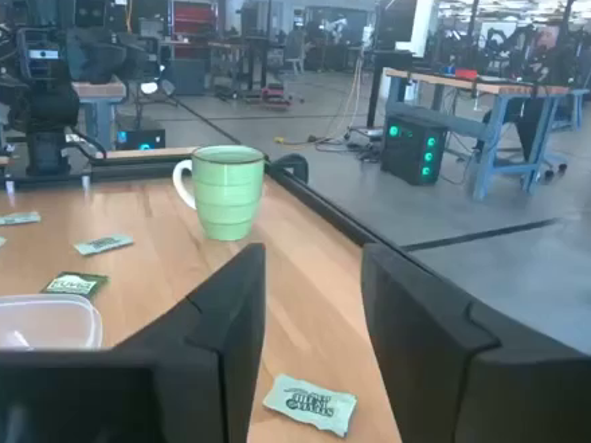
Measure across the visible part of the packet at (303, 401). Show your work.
Physical span ≈ 5.9 cm
Endpoints: (270, 390), (350, 417)
Apparent span = √((350 − 270)² + (417 − 390)²) = 84 px
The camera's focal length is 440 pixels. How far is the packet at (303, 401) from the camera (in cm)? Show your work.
Distance = focal length × physical span / apparent span = 440 × 5.9 / 84 = 30.9 cm
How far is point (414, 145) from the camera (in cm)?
351.1
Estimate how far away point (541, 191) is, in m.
3.623
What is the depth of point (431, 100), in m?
3.822
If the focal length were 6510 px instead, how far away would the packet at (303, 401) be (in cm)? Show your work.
Distance = focal length × physical span / apparent span = 6510 × 5.9 / 84 = 457.2 cm
